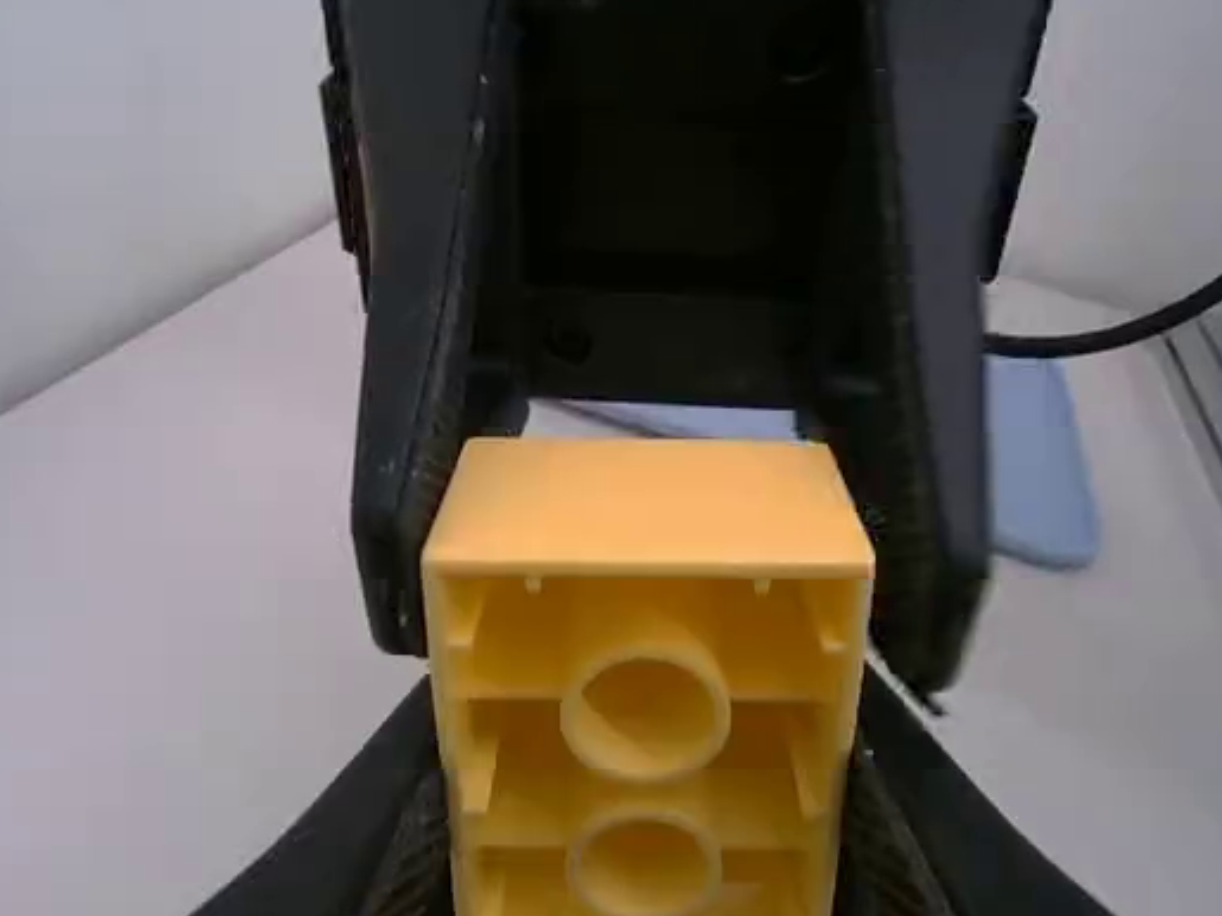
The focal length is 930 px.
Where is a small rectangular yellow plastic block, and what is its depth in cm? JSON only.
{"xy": [648, 606], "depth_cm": 7.1}
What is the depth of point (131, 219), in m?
0.553
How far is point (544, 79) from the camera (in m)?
0.123
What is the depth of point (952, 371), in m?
0.076
